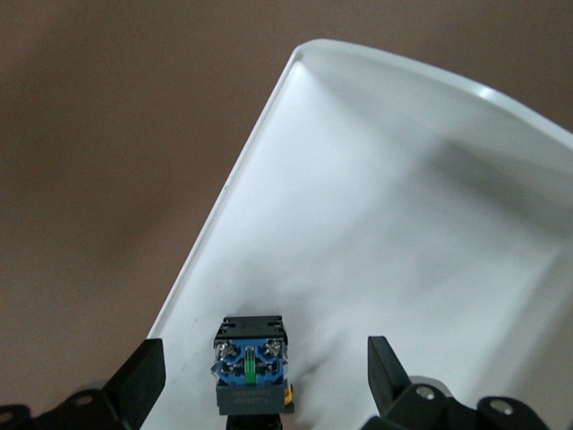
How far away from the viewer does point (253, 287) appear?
0.197m

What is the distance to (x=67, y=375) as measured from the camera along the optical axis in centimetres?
41.4

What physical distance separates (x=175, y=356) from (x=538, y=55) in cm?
47.6

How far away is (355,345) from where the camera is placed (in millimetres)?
204

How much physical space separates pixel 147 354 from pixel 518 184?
0.635 ft

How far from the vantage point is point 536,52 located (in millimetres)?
388

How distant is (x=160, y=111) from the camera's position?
380mm

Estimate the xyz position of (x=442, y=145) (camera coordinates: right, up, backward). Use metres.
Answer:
(0.080, 0.037, -0.179)

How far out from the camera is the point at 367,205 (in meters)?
0.195

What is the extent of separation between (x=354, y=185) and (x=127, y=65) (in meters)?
0.313

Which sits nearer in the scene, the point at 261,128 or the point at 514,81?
the point at 261,128

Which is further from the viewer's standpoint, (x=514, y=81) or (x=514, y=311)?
(x=514, y=81)

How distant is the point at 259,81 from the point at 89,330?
351 mm

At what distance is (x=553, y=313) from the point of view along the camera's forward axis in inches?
7.50

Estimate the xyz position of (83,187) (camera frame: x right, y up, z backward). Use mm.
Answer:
(-231, 32, -387)

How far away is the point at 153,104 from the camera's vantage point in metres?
0.379

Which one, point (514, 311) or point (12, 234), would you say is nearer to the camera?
point (514, 311)

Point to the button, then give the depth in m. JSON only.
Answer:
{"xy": [252, 363], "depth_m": 0.175}
